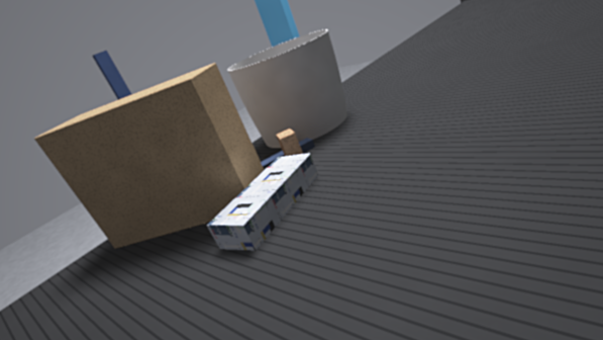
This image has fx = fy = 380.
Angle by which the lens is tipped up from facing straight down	68°
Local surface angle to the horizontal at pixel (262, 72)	89°
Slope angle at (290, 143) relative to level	90°
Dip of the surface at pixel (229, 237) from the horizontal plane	90°
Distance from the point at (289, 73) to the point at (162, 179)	254 millimeters
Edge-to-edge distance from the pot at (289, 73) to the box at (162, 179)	98 millimeters
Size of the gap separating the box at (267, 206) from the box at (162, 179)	5 millimeters
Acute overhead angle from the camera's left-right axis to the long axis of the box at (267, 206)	61°
